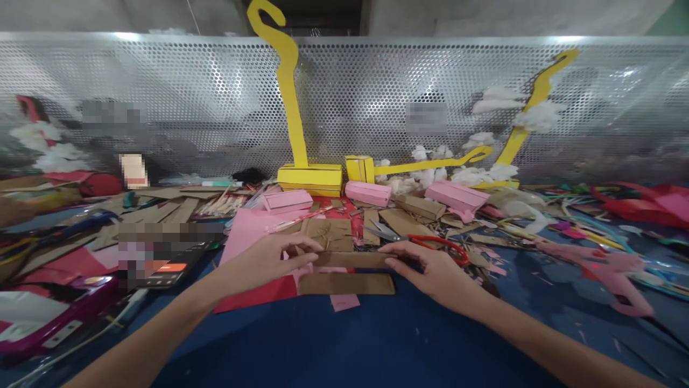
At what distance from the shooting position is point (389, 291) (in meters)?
0.26

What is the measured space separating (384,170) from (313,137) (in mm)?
251

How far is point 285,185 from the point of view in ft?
1.68

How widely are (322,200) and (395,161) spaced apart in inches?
11.47

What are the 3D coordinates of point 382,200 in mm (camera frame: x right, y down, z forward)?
(121, 25, 449)

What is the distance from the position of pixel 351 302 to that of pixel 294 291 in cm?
9.0

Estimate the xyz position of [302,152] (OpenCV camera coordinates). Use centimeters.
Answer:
(-9.7, -15.3, 47.5)

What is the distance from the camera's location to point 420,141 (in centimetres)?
52.0

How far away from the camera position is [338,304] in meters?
0.24

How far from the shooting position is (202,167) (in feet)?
2.41

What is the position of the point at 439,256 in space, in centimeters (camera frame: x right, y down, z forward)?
(14.1, 11.4, 23.2)

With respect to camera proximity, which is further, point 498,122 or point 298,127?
point 498,122

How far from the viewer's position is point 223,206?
0.44 meters

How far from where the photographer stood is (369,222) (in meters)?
0.41

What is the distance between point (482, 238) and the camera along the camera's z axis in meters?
0.37

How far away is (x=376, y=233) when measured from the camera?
0.37 metres

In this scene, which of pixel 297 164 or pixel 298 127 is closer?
pixel 298 127

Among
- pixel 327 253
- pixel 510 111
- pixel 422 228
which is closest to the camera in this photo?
pixel 327 253

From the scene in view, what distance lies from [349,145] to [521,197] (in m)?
0.48

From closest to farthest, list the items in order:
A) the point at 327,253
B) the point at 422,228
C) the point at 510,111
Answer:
the point at 327,253 → the point at 422,228 → the point at 510,111

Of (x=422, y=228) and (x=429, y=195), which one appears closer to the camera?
(x=422, y=228)

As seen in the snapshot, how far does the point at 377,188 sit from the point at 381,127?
257 mm

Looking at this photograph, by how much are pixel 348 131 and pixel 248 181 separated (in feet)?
1.29
